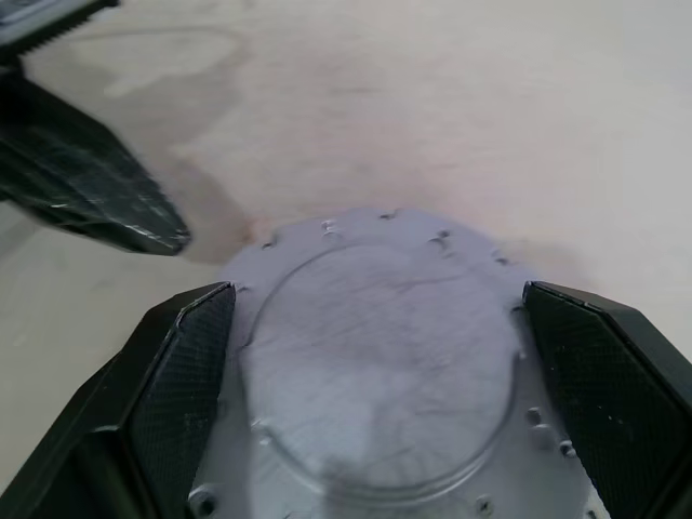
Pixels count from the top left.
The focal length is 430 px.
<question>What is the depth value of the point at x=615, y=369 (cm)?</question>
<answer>6.8 cm</answer>
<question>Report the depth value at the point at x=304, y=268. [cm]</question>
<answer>10.5 cm</answer>
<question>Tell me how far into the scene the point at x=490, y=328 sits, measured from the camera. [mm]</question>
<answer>94 mm</answer>
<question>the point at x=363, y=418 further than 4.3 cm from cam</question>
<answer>yes</answer>
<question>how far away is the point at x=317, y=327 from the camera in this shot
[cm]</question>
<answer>9.4 cm</answer>
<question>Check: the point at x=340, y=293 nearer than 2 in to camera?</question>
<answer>no</answer>
